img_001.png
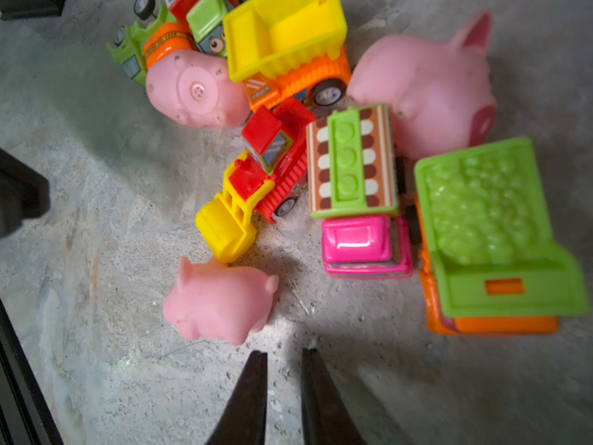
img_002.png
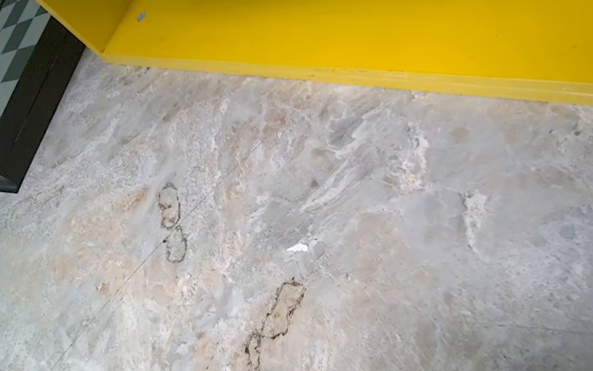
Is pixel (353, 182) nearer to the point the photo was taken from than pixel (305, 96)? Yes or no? Yes.
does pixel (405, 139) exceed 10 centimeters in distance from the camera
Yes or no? Yes.
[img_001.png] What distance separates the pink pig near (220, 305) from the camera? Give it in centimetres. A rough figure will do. 9 centimeters.
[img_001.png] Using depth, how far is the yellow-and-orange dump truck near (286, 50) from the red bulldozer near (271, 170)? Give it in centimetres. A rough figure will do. 4 centimeters.
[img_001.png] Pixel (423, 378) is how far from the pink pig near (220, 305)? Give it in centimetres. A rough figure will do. 7 centimeters.
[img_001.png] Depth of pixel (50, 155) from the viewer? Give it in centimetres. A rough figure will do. 19 centimeters.
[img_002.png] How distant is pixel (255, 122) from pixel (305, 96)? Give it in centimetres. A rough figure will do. 3 centimeters.
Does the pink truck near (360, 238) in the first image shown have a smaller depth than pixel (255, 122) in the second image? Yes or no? Yes.
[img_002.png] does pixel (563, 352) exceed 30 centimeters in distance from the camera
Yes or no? No.
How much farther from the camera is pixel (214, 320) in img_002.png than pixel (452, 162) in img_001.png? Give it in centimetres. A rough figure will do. 14 centimeters.
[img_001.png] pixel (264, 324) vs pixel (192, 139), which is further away Pixel (192, 139).
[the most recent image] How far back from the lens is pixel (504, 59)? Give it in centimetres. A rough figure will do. 19 centimeters.
